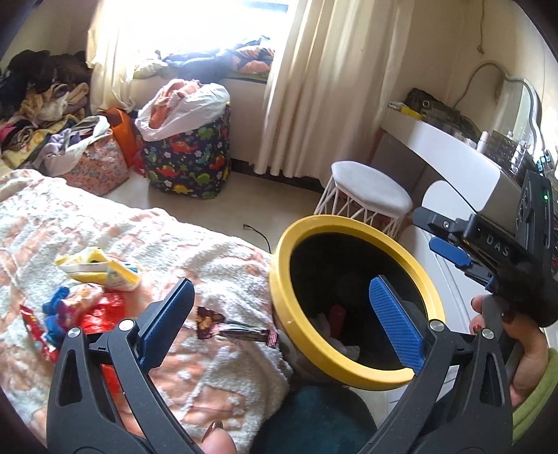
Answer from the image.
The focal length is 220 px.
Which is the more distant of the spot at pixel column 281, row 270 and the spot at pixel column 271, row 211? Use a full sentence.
Of the spot at pixel column 281, row 270 and the spot at pixel column 271, row 211, the one farther from the camera is the spot at pixel column 271, row 211.
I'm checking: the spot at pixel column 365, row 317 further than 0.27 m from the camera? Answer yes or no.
yes
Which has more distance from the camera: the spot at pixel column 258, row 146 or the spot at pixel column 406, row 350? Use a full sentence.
Of the spot at pixel column 406, row 350 and the spot at pixel column 258, row 146, the one sitting further away is the spot at pixel column 258, row 146.
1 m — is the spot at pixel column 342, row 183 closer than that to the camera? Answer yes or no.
yes
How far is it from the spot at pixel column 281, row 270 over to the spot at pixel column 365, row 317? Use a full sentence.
The spot at pixel column 281, row 270 and the spot at pixel column 365, row 317 sit about 0.26 m from each other.
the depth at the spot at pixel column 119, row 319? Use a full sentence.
From the viewpoint of this photo, the spot at pixel column 119, row 319 is 0.16 m away.
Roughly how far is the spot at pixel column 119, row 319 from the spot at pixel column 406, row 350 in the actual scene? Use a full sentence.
The vector from the spot at pixel column 119, row 319 to the spot at pixel column 406, row 350 has a length of 0.23 m.
